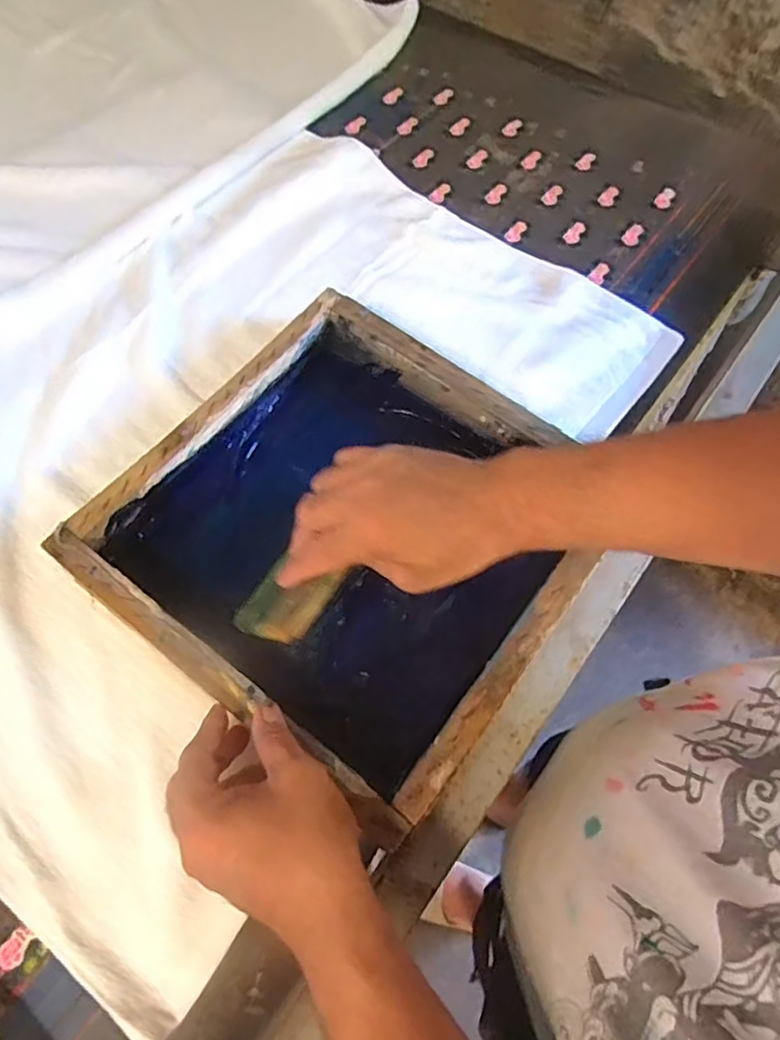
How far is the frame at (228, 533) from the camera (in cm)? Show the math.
Endpoints: (89, 499), (430, 813)
Actual size ≈ 36.6 cm
Size in the image = √((430 - 89)² + (813 - 499)²) = 464 px
Focal length ≈ 590 px
Depth = focal length × actual size / size in the image = 590 × 36.6 / 464 = 46.5 cm
